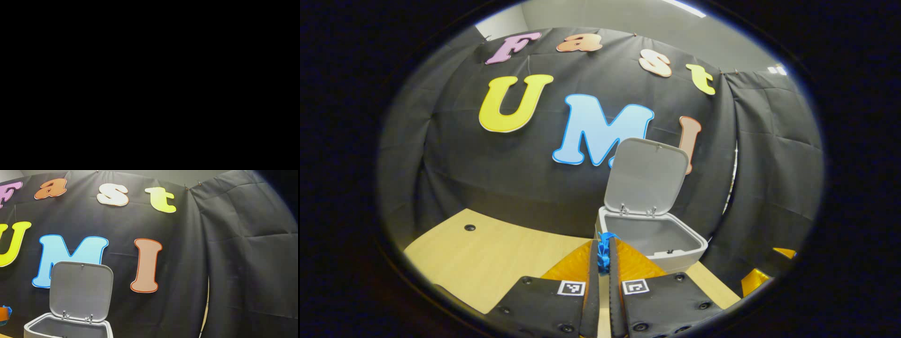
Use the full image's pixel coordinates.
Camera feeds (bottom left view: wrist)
The distance from the camera to the point at x=95, y=249 is 606 mm.
Taking depth into account, the point at x=60, y=253 and the point at x=95, y=249 are 159 mm apart.
In this image, the depth of the point at x=39, y=218 is roughly 568 mm.
Of the two, the point at x=131, y=267 and the point at x=199, y=239, the one nearest the camera is the point at x=131, y=267.
